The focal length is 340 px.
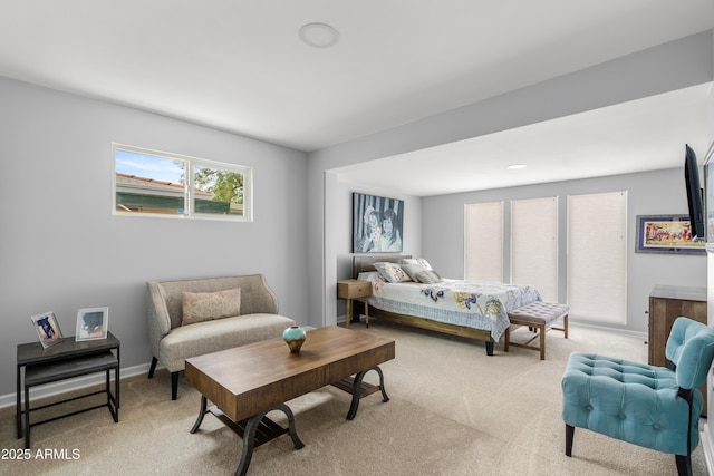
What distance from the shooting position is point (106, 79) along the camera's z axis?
266cm

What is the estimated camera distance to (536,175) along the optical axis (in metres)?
4.98

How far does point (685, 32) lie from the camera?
2041 mm

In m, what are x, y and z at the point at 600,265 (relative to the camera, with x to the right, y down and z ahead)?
(3.58, 0.41, 5.06)

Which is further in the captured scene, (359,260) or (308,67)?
(359,260)

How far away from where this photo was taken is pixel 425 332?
4.82 meters

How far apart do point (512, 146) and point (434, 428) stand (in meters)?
2.74

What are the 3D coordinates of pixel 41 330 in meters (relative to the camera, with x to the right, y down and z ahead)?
(-2.24, 0.66, 2.45)

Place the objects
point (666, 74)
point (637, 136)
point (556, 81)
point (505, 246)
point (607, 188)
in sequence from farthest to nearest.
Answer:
point (505, 246) > point (607, 188) > point (637, 136) > point (556, 81) > point (666, 74)

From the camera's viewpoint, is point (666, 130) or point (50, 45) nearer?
point (50, 45)

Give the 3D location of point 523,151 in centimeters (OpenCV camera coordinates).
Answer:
(179, -94, 370)

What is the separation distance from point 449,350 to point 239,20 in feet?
12.2

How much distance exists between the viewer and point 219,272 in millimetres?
3859

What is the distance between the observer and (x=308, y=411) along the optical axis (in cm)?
254

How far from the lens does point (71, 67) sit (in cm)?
248

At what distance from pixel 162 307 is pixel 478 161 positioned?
3.70 metres

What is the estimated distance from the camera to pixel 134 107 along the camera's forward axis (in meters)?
3.21

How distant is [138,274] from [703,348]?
13.4 ft

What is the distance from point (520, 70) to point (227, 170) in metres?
3.16

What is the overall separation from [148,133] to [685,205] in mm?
6365

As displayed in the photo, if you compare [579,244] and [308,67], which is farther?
[579,244]

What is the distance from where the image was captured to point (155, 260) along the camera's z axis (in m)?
3.39

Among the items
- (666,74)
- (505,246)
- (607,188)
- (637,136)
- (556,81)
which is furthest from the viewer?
(505,246)
